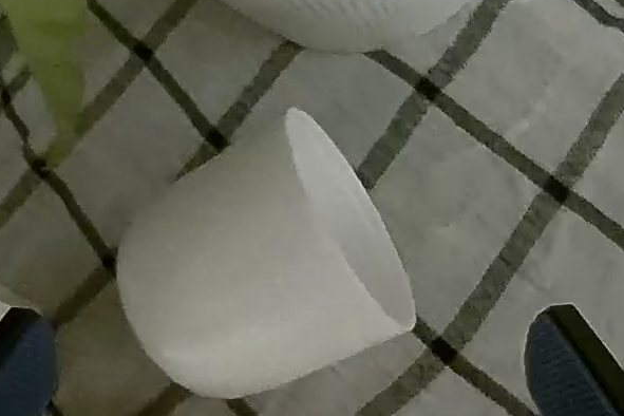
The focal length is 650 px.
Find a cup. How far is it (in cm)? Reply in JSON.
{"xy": [265, 270], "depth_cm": 14.9}
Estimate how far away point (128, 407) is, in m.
0.211
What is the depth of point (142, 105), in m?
0.246
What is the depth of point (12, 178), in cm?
25.8
